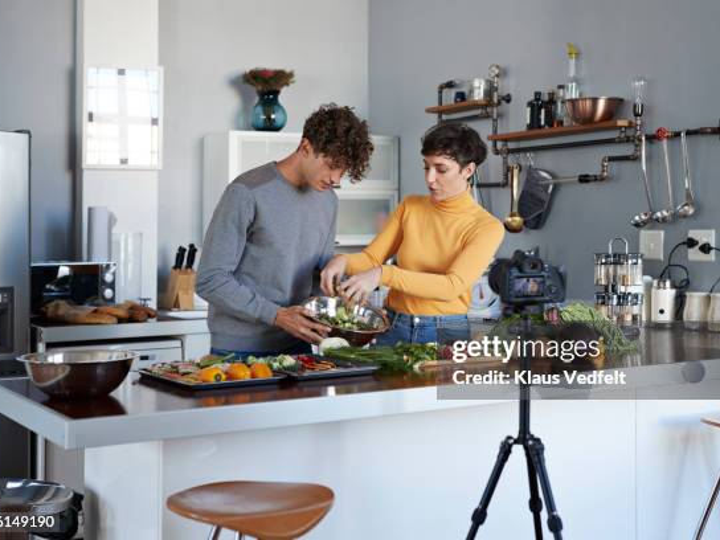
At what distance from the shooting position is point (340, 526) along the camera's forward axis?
2567 millimetres

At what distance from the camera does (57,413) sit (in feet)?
6.81

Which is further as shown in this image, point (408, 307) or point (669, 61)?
point (669, 61)

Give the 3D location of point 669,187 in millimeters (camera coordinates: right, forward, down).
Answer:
(1168, 3919, -313)

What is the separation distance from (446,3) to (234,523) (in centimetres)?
378

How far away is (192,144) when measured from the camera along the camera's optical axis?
535 cm

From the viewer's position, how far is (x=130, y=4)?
15.9 ft

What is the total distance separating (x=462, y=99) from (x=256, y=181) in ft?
7.31

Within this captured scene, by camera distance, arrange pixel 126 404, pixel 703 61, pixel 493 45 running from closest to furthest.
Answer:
pixel 126 404
pixel 703 61
pixel 493 45

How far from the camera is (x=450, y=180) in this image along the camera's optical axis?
3.03 metres

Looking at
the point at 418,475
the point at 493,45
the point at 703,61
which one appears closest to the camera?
the point at 418,475

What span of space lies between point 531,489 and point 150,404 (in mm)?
895

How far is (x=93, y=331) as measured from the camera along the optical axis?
4.30 meters

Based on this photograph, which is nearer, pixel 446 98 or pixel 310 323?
pixel 310 323

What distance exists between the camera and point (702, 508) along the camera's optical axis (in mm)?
3187

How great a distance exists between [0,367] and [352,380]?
218cm

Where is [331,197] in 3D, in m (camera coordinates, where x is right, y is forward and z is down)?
(-0.09, 3.15, -0.22)

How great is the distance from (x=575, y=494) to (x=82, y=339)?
224cm

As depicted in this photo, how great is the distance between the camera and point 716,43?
3.77 metres

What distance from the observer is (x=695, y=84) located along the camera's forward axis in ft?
12.6

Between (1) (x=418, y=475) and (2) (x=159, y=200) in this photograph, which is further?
(2) (x=159, y=200)

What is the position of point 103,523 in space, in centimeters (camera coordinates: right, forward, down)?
(-60, 243, 59)

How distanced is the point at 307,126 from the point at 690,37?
174 centimetres
